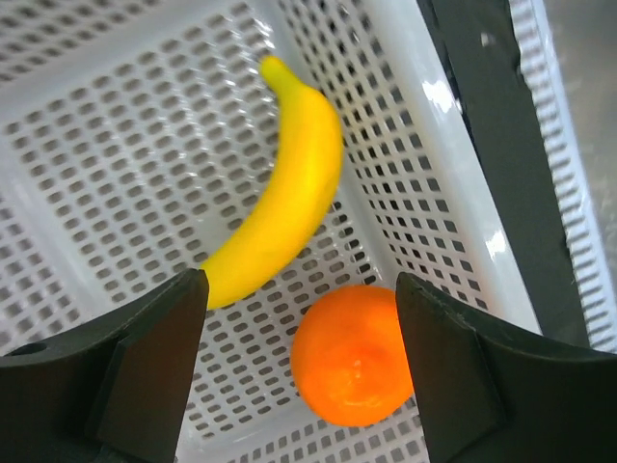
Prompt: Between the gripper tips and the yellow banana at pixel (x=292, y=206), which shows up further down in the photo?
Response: the gripper tips

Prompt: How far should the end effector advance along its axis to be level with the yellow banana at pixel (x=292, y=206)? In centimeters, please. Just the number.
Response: 5.2

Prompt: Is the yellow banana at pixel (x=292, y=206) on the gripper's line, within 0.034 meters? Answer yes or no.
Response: yes

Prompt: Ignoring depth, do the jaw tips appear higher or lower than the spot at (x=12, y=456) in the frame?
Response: higher

